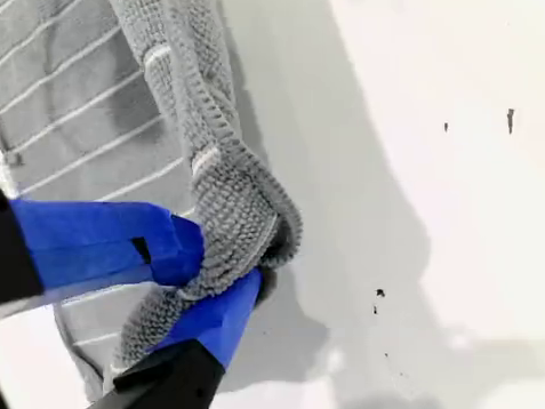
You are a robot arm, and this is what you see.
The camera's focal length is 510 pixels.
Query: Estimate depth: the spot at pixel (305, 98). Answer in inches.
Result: The depth is 8.4 inches.
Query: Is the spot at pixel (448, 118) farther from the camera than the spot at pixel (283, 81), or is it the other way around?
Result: The spot at pixel (283, 81) lies farther out.
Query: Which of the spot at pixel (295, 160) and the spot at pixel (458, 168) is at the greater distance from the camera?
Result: The spot at pixel (295, 160).
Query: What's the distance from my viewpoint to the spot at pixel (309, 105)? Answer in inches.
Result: About 8.4 inches from the camera.
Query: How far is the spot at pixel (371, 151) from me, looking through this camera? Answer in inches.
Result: Maybe 8.0 inches.
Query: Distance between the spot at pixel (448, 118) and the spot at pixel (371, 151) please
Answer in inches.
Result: Around 1.2 inches, point to point.
